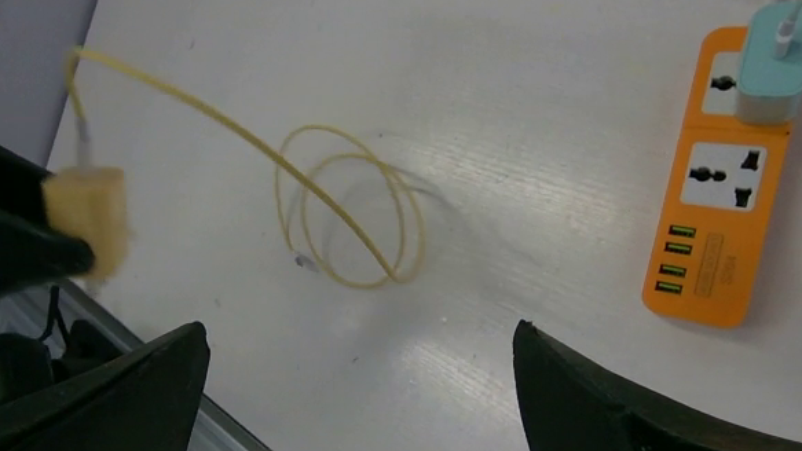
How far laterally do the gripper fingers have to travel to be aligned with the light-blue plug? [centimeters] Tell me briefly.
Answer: The left/right gap between the gripper fingers and the light-blue plug measures 17.9 cm right.
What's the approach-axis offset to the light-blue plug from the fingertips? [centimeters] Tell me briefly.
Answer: The along-axis distance from the fingertips to the light-blue plug works out to 14.1 cm.
